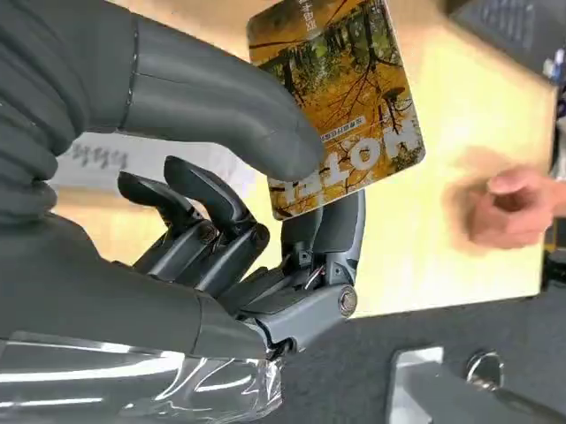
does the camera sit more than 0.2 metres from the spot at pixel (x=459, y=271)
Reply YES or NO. YES
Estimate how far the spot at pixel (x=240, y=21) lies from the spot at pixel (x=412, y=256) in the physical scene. 0.251 metres
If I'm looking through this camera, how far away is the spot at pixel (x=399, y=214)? 0.349 metres
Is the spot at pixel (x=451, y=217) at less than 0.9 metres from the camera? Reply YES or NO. YES
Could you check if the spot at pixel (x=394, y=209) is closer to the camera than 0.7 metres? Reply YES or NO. YES
